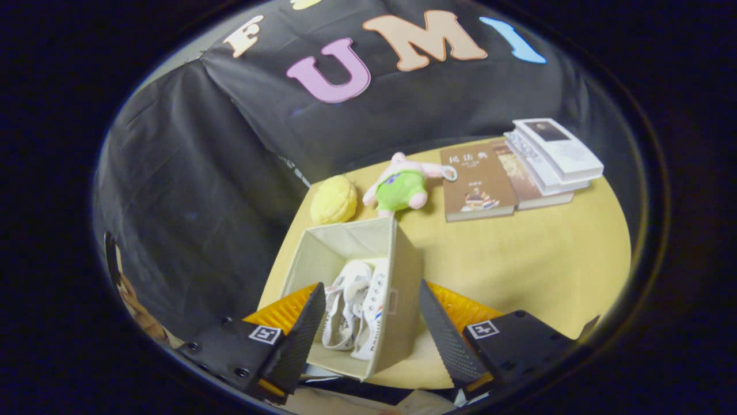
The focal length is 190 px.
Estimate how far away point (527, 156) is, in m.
0.333
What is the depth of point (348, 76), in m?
0.526
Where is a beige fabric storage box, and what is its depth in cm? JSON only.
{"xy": [403, 271], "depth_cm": 26.6}
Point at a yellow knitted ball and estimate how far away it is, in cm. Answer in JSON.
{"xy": [333, 199], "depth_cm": 53.6}
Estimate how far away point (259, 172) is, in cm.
74.7
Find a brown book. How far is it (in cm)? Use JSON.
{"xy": [477, 183], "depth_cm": 40.6}
